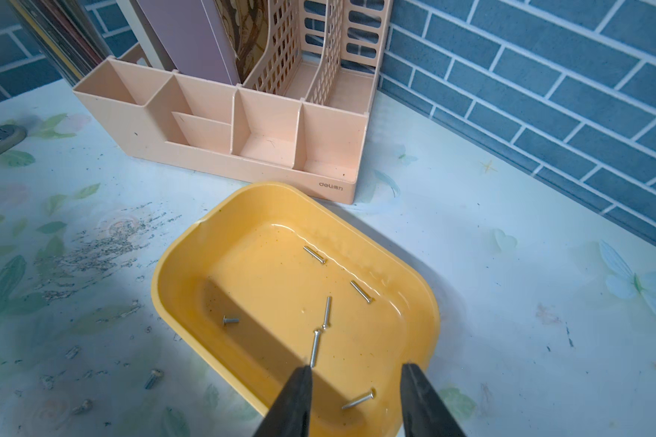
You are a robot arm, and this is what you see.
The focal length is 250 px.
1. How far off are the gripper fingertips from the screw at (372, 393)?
approximately 190 millimeters
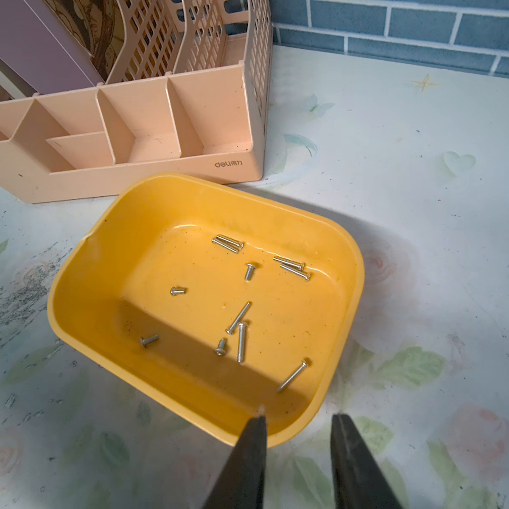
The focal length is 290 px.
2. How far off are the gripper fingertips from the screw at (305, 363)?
approximately 157 millimeters
